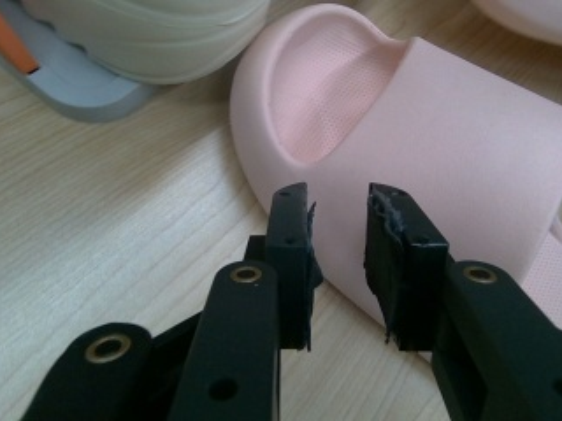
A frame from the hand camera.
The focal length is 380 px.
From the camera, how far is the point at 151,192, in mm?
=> 166
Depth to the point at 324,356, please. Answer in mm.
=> 160
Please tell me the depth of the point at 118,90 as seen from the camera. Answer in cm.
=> 16.6
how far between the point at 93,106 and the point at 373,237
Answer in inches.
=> 5.1
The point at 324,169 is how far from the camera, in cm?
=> 14.2
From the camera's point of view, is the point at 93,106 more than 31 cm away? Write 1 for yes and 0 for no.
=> 0
